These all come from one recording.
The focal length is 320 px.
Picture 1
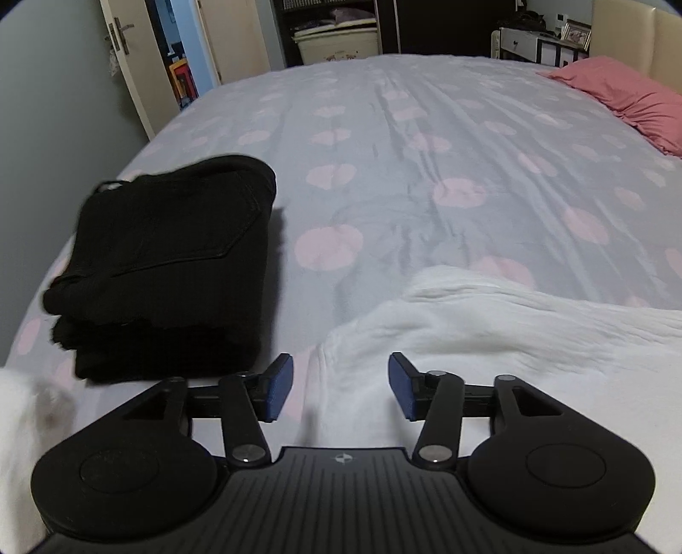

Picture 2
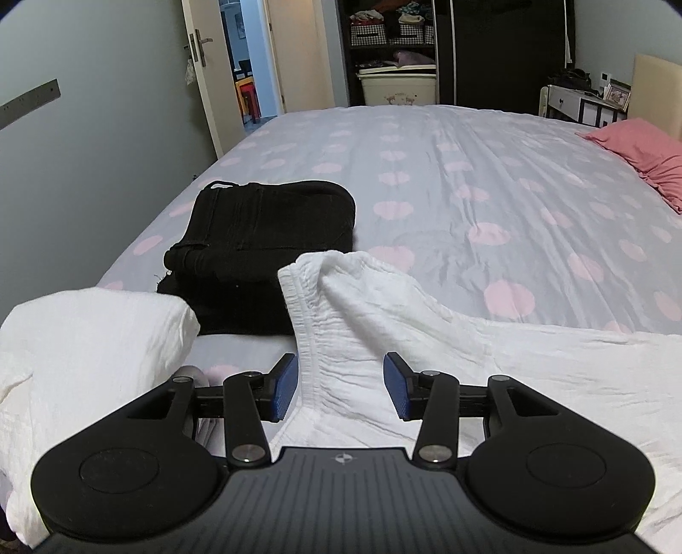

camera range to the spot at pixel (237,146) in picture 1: 0.563m.
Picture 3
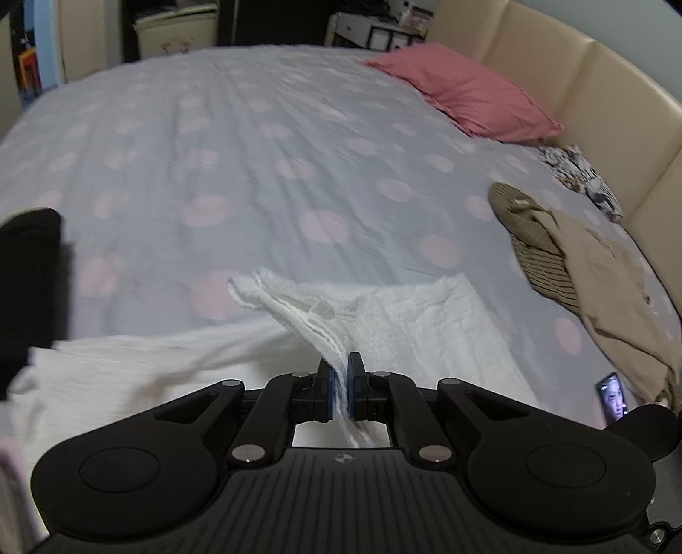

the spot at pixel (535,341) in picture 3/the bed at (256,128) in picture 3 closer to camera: The spot at pixel (535,341) in picture 3.
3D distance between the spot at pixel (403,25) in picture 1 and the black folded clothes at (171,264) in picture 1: 2.208m.
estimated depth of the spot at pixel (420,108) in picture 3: 0.849m.
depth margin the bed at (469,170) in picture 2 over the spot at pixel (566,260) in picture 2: 0.255m.
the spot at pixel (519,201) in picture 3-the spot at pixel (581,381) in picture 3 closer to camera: The spot at pixel (581,381) in picture 3.
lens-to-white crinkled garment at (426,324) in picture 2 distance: 0.294m.
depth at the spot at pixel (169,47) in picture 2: 1.261m.
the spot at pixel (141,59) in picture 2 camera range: 1.110m.
